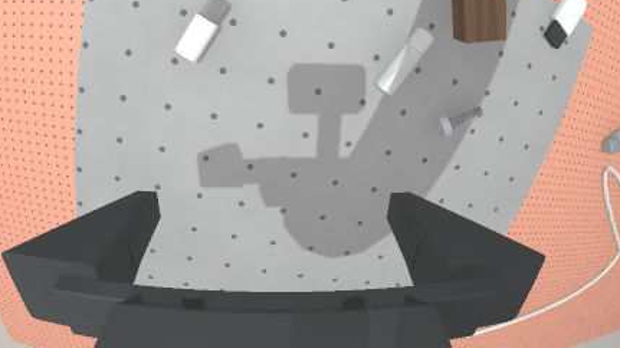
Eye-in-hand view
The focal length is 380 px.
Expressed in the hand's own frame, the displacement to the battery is 8.6 centimeters right, 2.7 centimeters up and 12.9 centimeters forward.
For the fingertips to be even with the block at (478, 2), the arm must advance 12.5 centimeters.
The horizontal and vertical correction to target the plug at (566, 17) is 23.0 centimeters right and 7.2 centimeters up.
